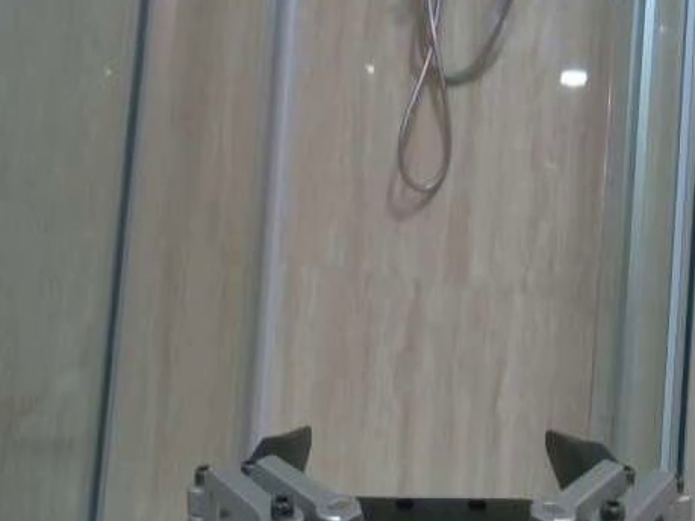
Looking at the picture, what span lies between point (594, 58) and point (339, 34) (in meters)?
0.559

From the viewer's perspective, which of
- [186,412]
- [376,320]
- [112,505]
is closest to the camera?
[112,505]

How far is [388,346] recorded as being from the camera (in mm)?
1058

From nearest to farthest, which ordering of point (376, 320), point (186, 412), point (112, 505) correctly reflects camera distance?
point (112, 505), point (186, 412), point (376, 320)

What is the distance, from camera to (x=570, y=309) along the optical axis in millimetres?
960

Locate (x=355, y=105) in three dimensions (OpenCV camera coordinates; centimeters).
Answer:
(1.7, -26.0, 113.4)

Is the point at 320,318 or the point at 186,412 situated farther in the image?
the point at 320,318

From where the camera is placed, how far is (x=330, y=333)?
1.096 metres

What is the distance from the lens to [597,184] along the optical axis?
97.5 cm

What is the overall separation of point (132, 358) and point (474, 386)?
76.4 cm

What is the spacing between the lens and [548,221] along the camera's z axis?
0.994 metres

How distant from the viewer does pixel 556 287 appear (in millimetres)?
973

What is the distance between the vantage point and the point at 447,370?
1.015 meters

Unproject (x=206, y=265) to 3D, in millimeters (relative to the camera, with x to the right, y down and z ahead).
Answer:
(-265, 10, 975)

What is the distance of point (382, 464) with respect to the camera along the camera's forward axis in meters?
1.032

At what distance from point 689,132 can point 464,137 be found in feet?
1.754

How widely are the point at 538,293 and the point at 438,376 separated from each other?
0.243 metres

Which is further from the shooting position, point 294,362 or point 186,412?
point 294,362

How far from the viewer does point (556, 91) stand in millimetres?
1019

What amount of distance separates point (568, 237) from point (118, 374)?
0.874 m

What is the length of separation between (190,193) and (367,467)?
1.762 ft

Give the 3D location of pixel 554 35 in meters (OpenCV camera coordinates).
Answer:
(0.442, -0.360, 1.033)

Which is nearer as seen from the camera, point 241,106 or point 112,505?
point 112,505
